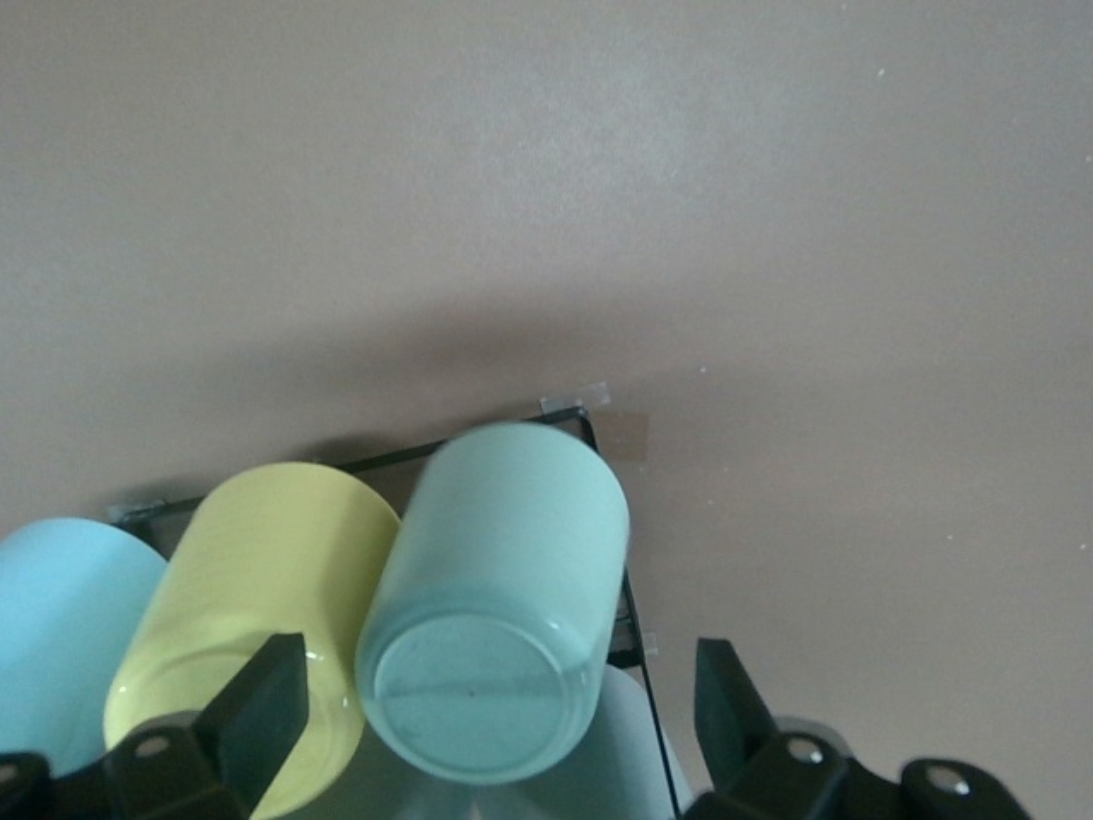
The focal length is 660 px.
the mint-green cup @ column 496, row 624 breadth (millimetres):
61
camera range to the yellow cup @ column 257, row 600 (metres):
0.168
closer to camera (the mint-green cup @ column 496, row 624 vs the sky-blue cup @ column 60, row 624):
mint-green cup
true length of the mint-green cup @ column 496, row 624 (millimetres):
100
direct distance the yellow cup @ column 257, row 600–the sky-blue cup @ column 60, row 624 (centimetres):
6.8
